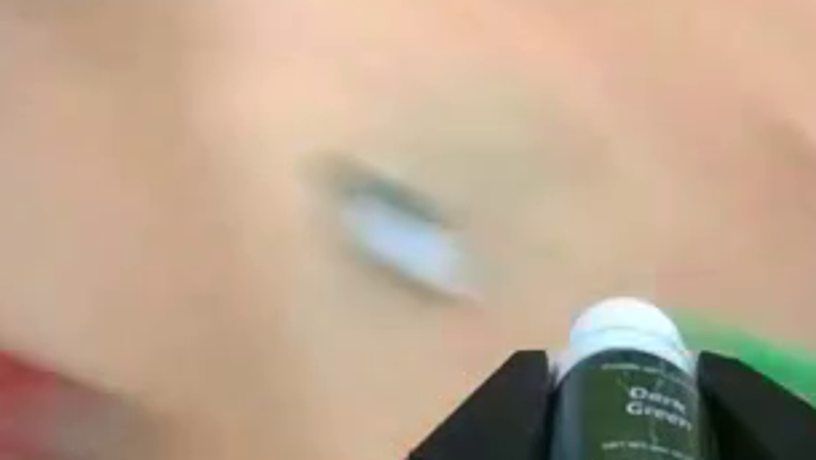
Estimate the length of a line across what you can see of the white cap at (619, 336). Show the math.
Real size: about 1.3 cm
Endpoints: (572, 338), (679, 334)
Size in the image = sqrt((679 - 572)^2 + (338 - 334)^2) = 107 px
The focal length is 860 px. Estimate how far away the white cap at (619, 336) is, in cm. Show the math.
Distance = focal length * real size / size in the image = 860 * 1.3 / 107 = 10.4 cm
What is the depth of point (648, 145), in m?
0.301
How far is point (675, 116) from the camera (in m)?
0.307
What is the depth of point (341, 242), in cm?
29.2
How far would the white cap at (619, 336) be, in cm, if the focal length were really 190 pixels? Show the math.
Distance = focal length * real size / size in the image = 190 * 1.3 / 107 = 2.3 cm
